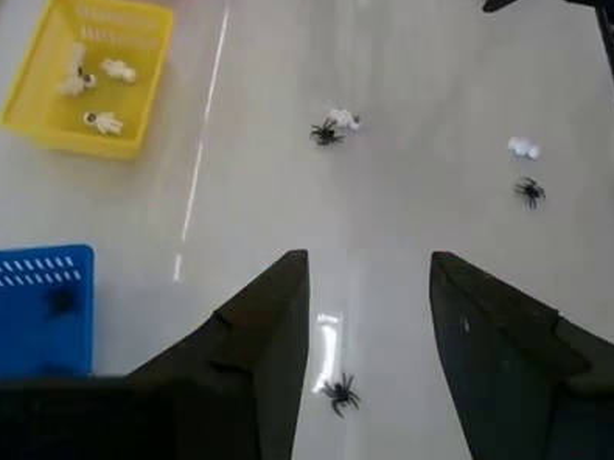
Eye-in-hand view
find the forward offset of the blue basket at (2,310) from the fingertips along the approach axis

9.3 in forward.

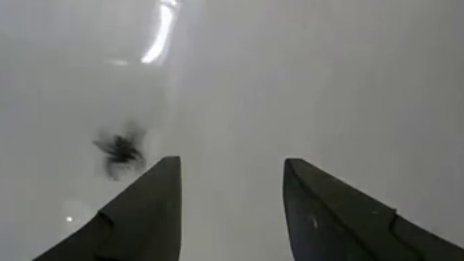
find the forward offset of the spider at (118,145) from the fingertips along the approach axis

5.3 in forward.

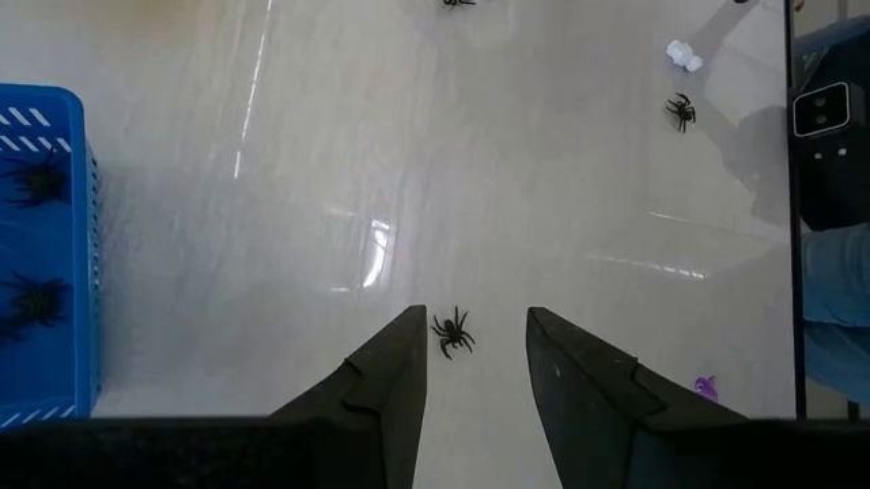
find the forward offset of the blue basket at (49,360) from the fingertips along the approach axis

3.4 in forward.

